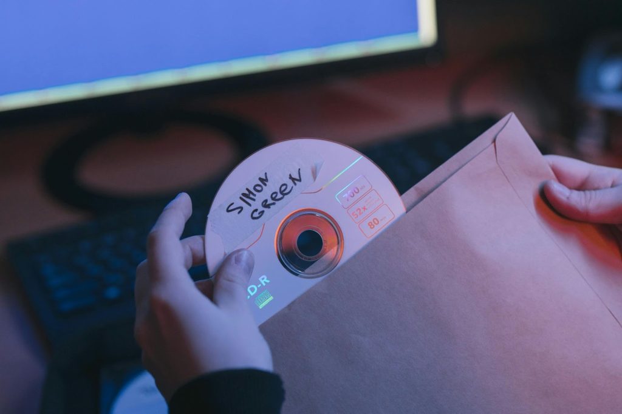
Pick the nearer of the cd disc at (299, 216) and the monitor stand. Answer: cd disc
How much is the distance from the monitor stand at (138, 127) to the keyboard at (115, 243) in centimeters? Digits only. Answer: 17.5
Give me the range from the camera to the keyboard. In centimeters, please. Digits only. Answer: 66.2
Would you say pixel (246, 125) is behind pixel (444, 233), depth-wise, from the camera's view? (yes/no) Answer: Yes
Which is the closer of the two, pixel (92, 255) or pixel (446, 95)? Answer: pixel (92, 255)
